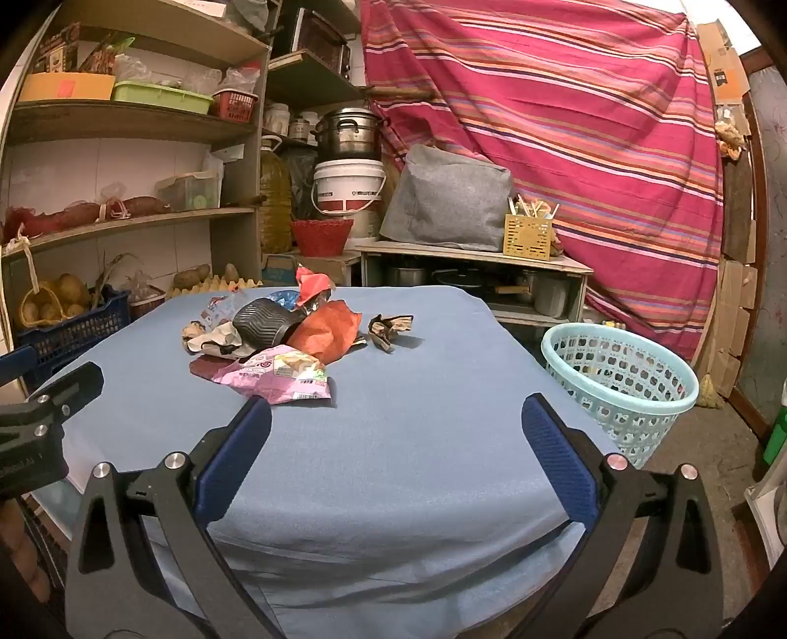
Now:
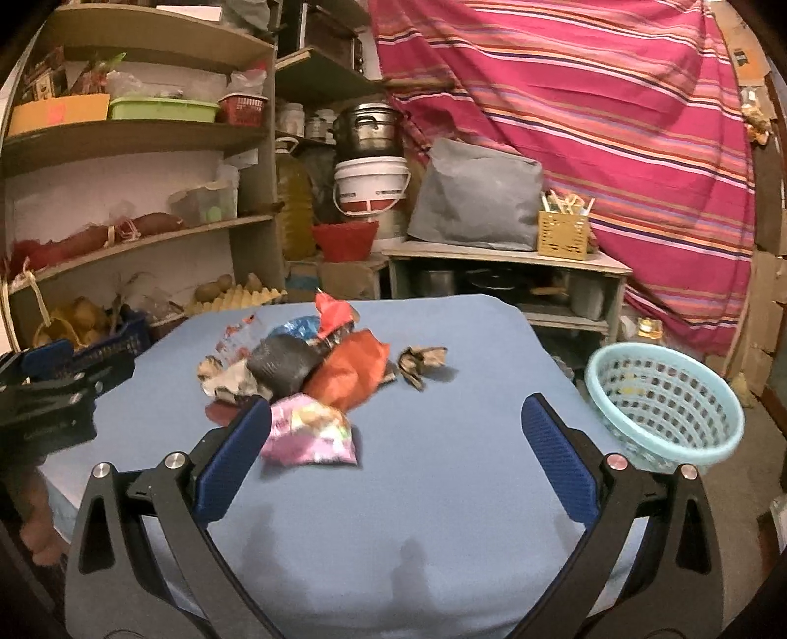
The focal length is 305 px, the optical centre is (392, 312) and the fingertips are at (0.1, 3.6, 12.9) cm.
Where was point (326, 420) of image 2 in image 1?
[305, 363]
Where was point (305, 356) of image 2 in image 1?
[286, 317]
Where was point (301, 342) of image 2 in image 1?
[282, 307]
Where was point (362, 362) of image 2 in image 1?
[337, 327]
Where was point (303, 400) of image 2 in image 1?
[285, 349]
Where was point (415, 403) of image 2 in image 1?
[385, 363]
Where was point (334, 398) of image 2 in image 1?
[311, 353]
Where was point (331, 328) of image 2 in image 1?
[309, 297]
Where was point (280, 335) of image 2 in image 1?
[264, 299]
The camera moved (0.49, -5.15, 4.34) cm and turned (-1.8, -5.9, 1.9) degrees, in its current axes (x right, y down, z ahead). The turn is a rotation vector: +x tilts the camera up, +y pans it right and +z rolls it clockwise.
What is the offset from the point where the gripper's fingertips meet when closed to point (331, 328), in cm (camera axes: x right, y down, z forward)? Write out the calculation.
Match in image 1: (309, 297)
Lens distortion: small
Corrected for the turn = (309, 297) rotated by (1.8, 5.9, -1.9) degrees = (341, 290)
Shift in y = 290 - 328 = -38 px
Pixels from centre = 290 - 312 = -22 px
Depth = (focal length * move down - pixels from centre * move ahead) / shift = (305 * (-5.15) - (-22) * 4.34) / (-38) = (-1570.75 - (-95.48)) / (-38) = -1475.27 / (-38) = 38.8 cm
Right of the camera ~ -7.9 cm
Down from the camera ~ 2.0 cm
Offset = (right, down, depth) - fingertips = (-7.9, 2.0, 38.8) - (0.1, 3.6, 12.9) = (-8.0, -1.6, 25.9) cm
Between the fingers? no
